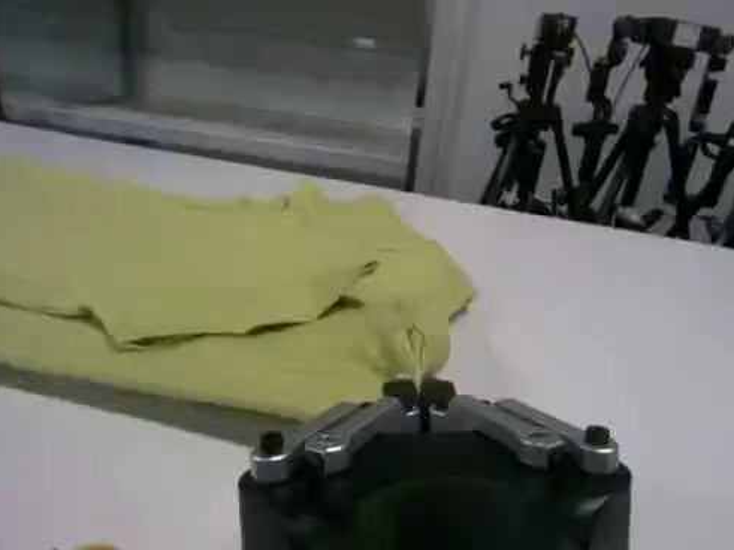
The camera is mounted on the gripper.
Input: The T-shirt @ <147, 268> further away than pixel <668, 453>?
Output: Yes
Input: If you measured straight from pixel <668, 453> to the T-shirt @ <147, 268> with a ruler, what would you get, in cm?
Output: The real-world distance between pixel <668, 453> and the T-shirt @ <147, 268> is approximately 35.2cm.
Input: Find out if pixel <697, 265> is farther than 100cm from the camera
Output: No
